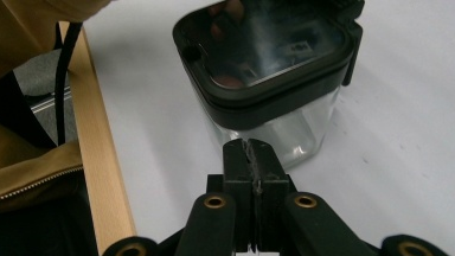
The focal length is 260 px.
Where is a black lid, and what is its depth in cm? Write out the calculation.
Pixel: (242, 70)
Edge pixels: (193, 82), (336, 21)
Size in pixels = sqrt((336 - 193)**2 + (82 - 21)**2) = 155 px
Real size ~ 7.5 cm
Depth = focal length * real size / size in pixels = 260 * 7.5 / 155 = 12.6 cm
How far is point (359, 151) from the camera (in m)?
0.180
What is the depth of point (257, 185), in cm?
7.6
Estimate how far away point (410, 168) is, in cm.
16.8
